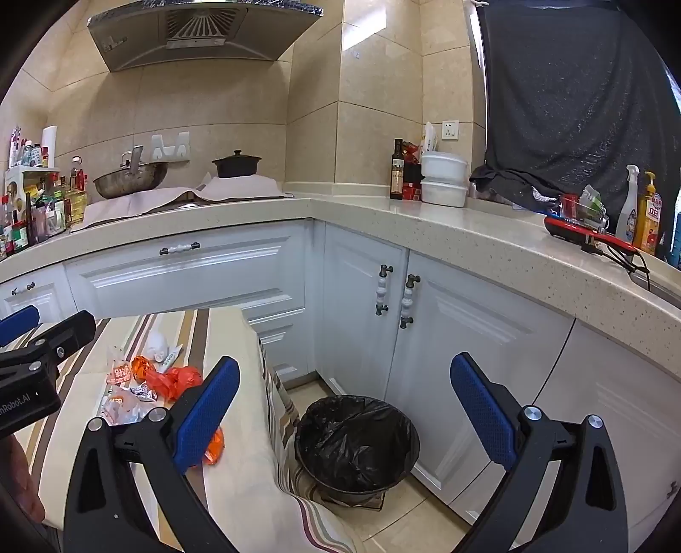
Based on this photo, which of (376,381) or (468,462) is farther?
(376,381)

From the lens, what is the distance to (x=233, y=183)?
0.783 metres

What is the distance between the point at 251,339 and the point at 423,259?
364 millimetres

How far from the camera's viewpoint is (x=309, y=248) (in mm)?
854

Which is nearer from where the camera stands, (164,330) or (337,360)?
(164,330)

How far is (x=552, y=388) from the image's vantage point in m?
0.287

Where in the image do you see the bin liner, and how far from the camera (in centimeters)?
[357, 438], 58.6 centimeters

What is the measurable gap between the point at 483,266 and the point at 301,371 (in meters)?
0.876

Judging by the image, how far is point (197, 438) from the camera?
64 mm

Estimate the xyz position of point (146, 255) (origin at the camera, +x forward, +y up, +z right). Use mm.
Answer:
(557, 83, -537)

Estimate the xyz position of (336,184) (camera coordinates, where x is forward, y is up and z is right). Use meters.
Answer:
(0.889, 0.362, -0.029)

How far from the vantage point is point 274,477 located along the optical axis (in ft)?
0.743

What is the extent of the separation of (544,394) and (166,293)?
0.907 m

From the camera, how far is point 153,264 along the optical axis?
583 millimetres

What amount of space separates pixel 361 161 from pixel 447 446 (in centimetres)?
96.1

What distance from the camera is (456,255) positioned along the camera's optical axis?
389 millimetres

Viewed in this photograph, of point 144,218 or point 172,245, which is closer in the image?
point 144,218

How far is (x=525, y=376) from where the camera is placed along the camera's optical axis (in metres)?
0.333
